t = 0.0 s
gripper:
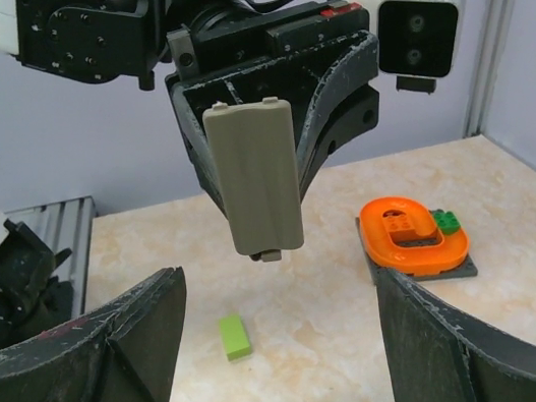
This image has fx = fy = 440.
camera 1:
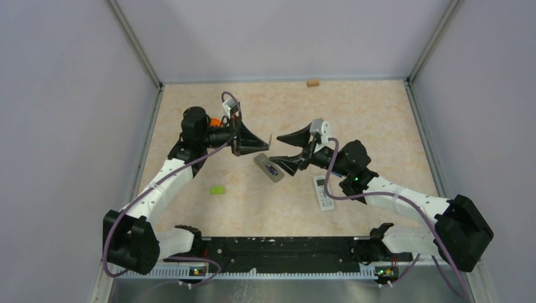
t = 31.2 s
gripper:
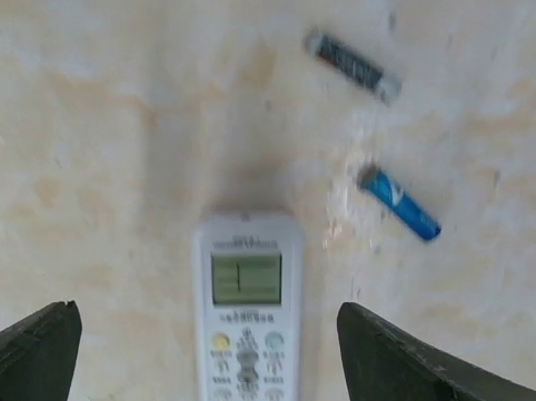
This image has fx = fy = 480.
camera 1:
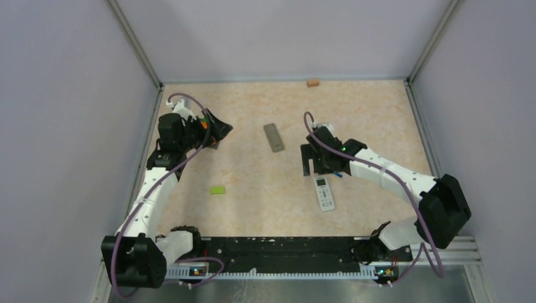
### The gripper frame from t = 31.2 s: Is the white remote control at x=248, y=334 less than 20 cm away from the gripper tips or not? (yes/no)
yes

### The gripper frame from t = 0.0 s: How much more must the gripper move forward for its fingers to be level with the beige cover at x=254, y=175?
2.4 cm

